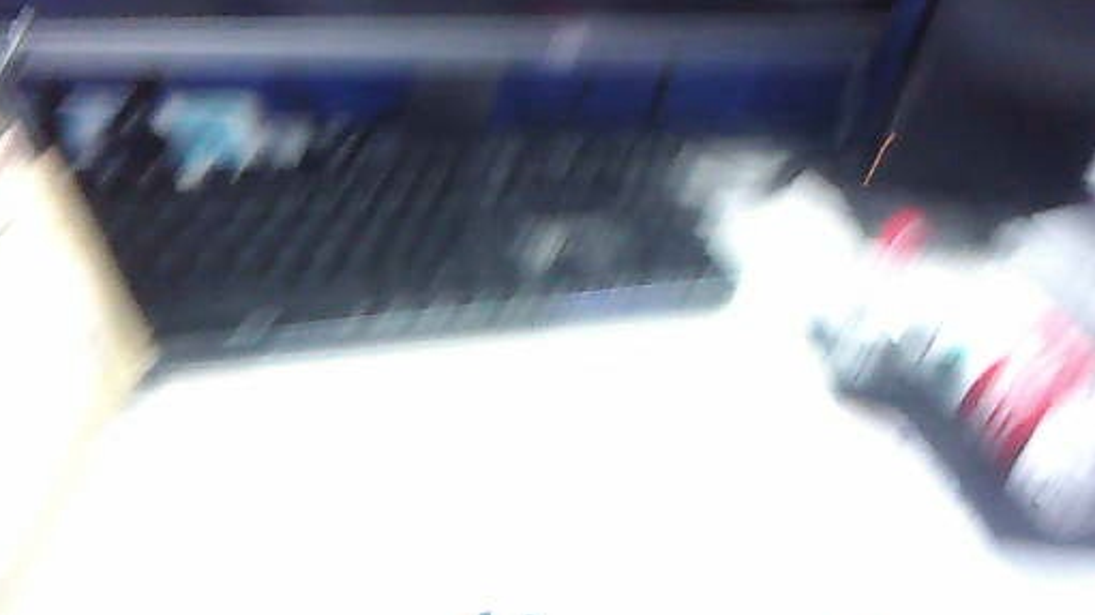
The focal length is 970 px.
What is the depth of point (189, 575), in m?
0.385
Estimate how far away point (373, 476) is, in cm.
45.1
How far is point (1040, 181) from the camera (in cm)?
79.8
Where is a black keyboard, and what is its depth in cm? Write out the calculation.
Pixel: (399, 234)
Opposite edges: (115, 254), (676, 198)
Size in the image = √((676 - 115)² + (254 - 198)²) = 564 px
Real size ≈ 33.5 cm
Distance = focal length × real size / size in the image = 970 × 33.5 / 564 = 57.6 cm
